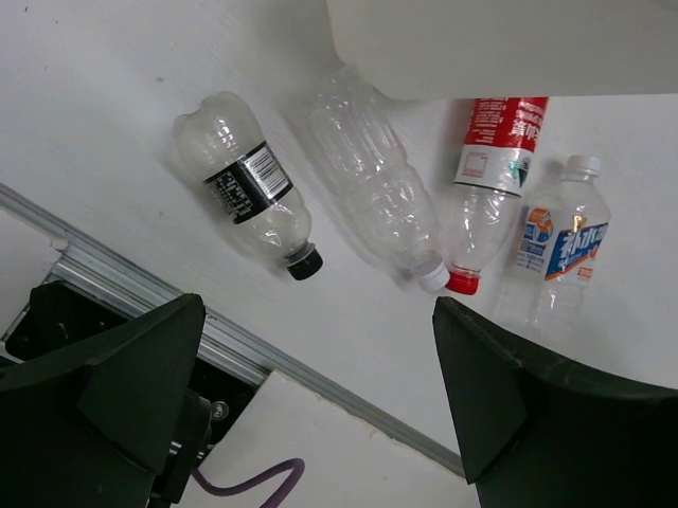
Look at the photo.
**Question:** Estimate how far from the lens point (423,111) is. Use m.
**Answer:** 0.388m

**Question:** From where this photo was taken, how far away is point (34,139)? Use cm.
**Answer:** 30.4cm

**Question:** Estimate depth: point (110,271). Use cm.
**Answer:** 34.0cm

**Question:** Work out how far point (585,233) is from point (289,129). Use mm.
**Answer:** 300mm

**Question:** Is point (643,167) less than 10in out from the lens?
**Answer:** no

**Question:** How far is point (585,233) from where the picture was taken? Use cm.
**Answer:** 40.2cm

